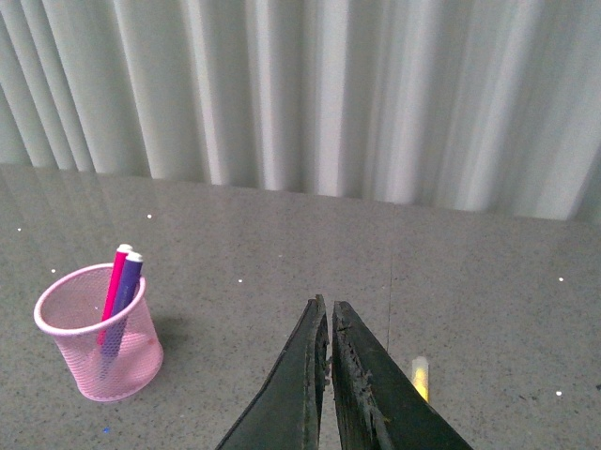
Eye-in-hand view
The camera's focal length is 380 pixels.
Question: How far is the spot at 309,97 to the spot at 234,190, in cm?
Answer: 22.2 cm.

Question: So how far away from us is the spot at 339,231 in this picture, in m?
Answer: 0.585 m.

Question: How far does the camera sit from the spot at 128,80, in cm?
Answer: 69.0 cm.

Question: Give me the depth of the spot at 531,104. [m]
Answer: 0.560 m.

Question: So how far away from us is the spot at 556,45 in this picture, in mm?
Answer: 517 mm.

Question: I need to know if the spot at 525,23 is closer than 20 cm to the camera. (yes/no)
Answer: No.

